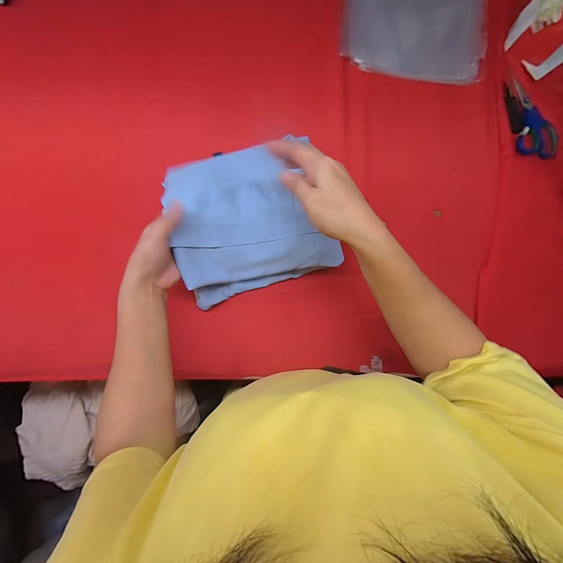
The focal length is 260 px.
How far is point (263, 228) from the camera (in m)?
0.352
